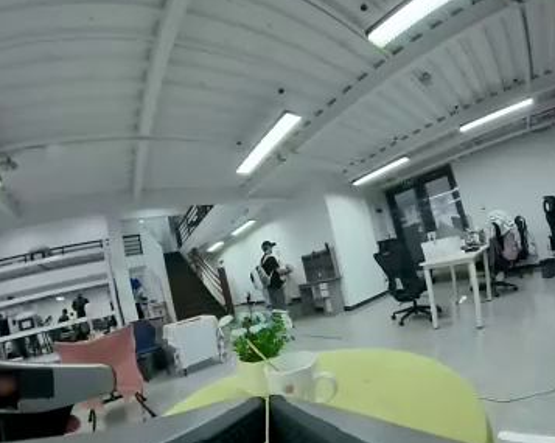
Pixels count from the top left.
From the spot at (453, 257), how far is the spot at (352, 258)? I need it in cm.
275 cm
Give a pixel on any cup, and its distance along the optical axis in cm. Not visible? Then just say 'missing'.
(297, 381), 33 cm
